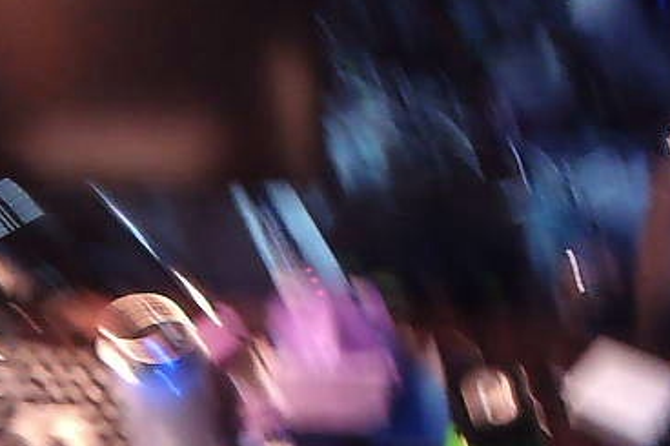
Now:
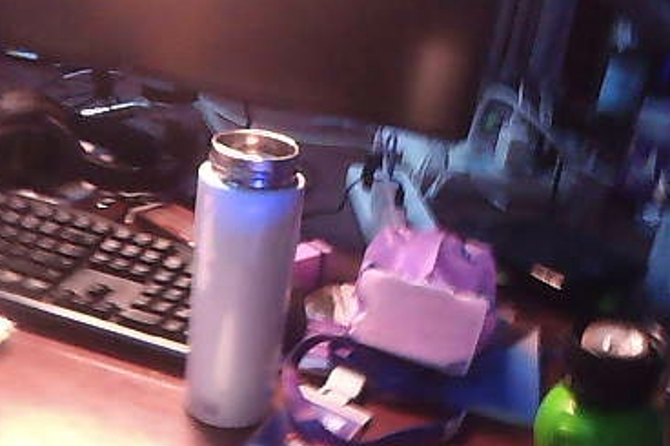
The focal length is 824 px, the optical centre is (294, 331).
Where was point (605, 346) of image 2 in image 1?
[486, 412]
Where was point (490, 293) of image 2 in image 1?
[388, 334]
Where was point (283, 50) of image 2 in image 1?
[147, 142]
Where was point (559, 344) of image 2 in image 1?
[459, 350]
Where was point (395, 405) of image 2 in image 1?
out of view
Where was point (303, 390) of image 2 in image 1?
out of view
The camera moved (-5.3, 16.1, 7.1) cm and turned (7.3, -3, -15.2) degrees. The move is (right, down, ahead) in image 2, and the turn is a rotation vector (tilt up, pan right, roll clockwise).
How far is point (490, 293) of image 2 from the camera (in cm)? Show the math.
Same point in image 1: (388, 334)
Lens distortion: small
Without the rotation = (388, 334) rotated by (-7.3, 3, 15.2) degrees = (415, 470)
Disparity in y = 470 - 293 = 177 px
Pixels from centre = 470 - 331 = 139 px
Depth = (focal length * move down - pixels from centre * move ahead) / disparity = (824 * 16.1 - 139 * 7.1) / 177 = (13266.4 - 986.9) / 177 = 12279.5 / 177 = 69.4 cm
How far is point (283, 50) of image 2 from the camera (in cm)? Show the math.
Same point in image 1: (147, 142)
Lens distortion: small
Without the rotation = (147, 142) rotated by (-7.3, 3, 15.2) degrees = (233, 224)
Disparity in y = 224 - 50 = 174 px
Pixels from centre = 224 - 331 = -107 px
Depth = (focal length * move down - pixels from centre * move ahead) / disparity = (824 * 16.1 - (-107) * 7.1) / 174 = (13266.4 - (-759.7)) / 174 = 14026.1 / 174 = 80.6 cm
